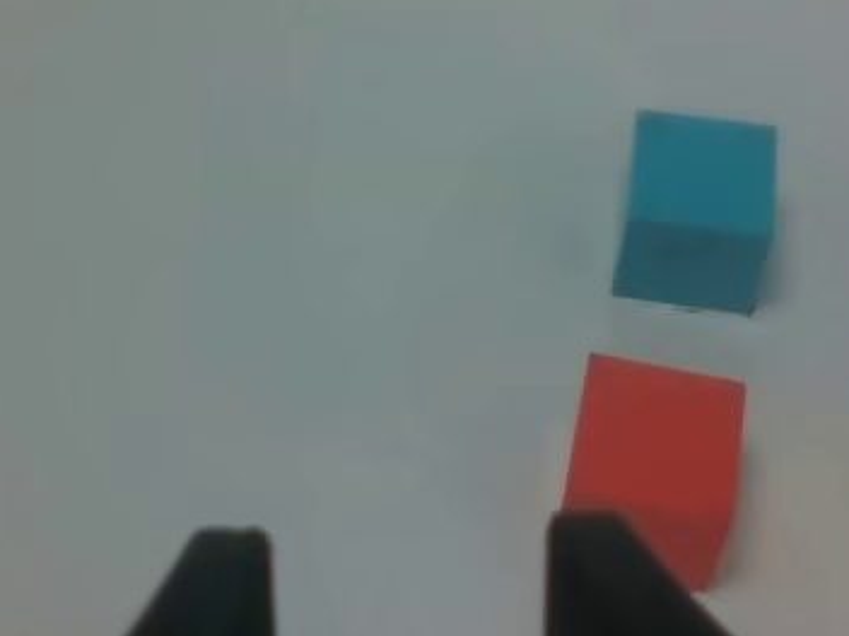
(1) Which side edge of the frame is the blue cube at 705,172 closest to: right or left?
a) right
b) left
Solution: a)
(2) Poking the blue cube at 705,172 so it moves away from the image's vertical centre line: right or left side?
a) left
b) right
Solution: a)
